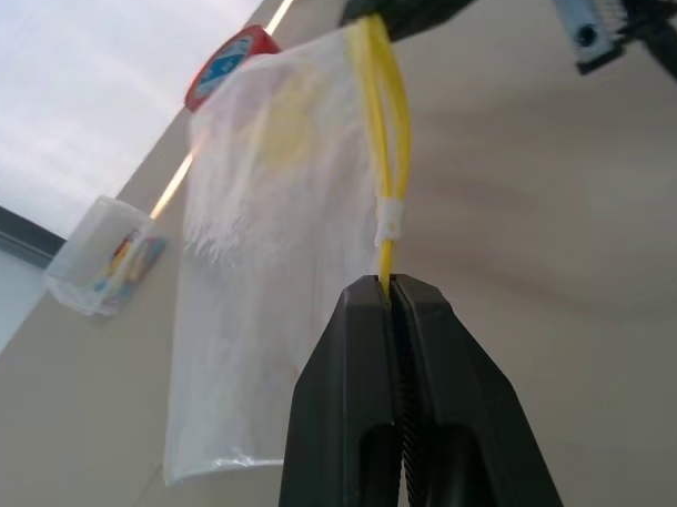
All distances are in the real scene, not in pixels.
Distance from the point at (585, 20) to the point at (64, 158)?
32.2 in
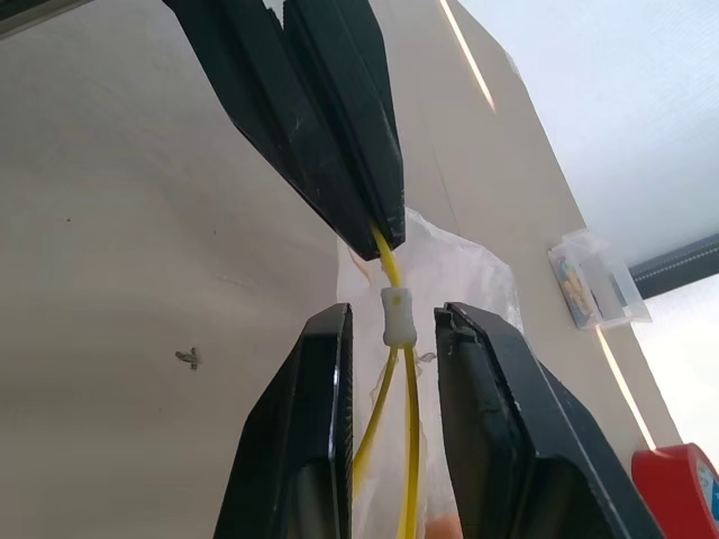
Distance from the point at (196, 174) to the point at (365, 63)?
4.8 in
